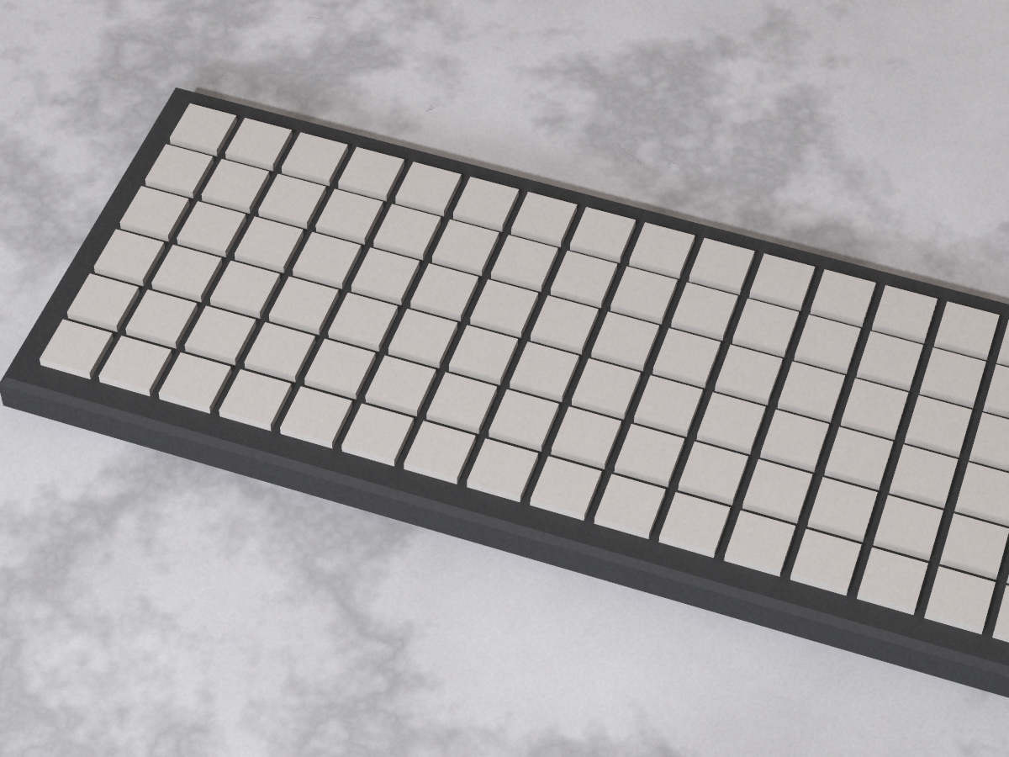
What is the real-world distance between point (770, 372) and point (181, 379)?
17.3cm

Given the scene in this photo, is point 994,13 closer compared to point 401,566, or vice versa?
point 401,566

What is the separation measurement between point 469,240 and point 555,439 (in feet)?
0.263

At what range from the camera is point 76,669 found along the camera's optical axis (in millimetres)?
695

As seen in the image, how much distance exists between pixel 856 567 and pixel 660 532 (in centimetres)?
5.5

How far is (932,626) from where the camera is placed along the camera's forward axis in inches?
27.21

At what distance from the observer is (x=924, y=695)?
2.276ft

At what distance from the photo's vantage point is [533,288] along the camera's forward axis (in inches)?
30.06

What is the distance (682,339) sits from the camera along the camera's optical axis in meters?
0.749

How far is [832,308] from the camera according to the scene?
75.7 centimetres

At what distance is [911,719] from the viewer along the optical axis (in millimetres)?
689

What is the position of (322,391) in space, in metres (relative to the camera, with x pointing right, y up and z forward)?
(-0.053, -0.004, 0.739)

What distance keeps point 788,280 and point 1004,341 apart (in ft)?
0.219

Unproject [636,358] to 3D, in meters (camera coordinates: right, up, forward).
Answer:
(0.039, 0.006, 0.744)

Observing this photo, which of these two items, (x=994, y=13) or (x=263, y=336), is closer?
(x=263, y=336)

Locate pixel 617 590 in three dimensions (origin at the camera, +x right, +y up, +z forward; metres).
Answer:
(0.032, -0.060, 0.714)

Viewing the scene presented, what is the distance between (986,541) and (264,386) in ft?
0.693

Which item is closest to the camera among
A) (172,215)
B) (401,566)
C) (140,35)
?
(401,566)

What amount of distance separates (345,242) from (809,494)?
0.163 m

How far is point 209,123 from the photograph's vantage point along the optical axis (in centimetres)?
80.2

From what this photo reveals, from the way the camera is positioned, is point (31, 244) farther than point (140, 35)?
No

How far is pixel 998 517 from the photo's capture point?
2.332 ft

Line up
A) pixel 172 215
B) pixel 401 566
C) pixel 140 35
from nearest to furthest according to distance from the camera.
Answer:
pixel 401 566 → pixel 172 215 → pixel 140 35
